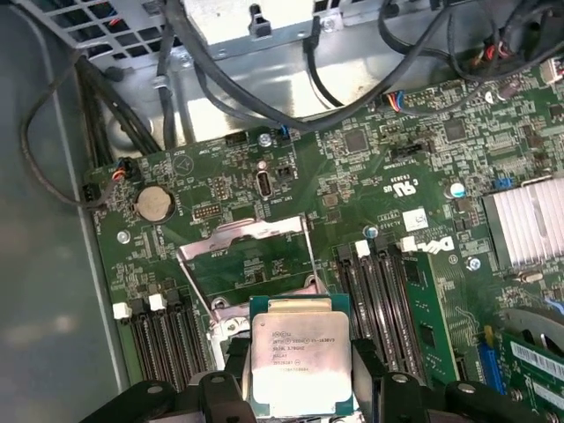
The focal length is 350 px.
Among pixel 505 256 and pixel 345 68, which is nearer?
pixel 505 256

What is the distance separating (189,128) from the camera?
0.222 metres

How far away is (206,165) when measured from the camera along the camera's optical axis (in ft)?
0.679

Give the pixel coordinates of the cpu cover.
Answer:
(237, 234)

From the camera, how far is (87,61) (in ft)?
0.676

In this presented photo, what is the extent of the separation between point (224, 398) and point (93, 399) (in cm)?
11.5

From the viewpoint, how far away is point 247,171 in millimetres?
206

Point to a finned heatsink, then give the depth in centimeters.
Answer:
(524, 225), 19.2 centimeters

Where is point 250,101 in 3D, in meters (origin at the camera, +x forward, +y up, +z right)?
(0.157, 0.051, -0.013)

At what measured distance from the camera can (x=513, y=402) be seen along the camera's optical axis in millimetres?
97

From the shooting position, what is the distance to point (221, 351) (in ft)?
0.658

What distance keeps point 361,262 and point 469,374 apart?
0.092 metres

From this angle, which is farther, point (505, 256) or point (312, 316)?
point (505, 256)

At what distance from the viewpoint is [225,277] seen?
20.4 cm

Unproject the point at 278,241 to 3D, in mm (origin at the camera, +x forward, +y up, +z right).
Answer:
(205, -15, -1)

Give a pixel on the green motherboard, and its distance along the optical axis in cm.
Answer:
(352, 177), 20.5 cm

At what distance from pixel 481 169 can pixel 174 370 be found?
0.213 m

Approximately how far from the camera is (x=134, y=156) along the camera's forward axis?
0.224 m

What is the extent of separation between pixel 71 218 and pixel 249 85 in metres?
0.131

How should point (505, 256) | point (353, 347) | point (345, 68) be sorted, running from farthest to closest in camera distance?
point (345, 68)
point (505, 256)
point (353, 347)
